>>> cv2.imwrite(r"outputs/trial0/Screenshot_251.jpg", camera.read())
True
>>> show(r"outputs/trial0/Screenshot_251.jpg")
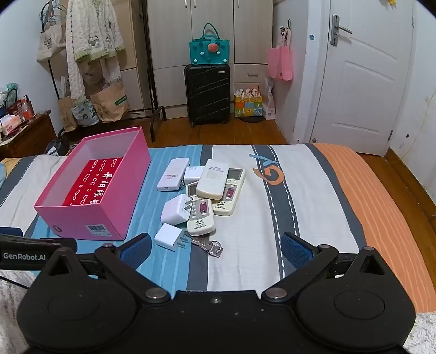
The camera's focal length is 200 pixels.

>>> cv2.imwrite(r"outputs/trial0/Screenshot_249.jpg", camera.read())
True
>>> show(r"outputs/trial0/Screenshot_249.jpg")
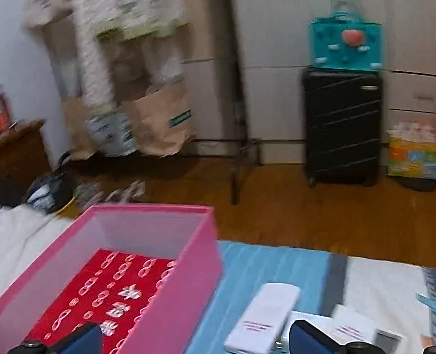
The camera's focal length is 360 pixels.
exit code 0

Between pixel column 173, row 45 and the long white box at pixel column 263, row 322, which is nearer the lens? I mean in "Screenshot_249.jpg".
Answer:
The long white box at pixel column 263, row 322.
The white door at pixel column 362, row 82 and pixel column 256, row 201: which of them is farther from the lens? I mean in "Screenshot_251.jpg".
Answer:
The white door at pixel column 362, row 82.
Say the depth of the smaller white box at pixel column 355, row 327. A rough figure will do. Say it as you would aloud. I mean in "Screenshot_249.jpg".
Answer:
Three hundred fifty millimetres.
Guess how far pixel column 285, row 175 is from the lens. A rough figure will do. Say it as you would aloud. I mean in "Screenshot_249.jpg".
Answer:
One thousand seven hundred sixty millimetres.
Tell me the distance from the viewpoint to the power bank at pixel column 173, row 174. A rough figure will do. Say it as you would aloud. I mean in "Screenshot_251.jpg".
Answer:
Four hundred ninety millimetres.
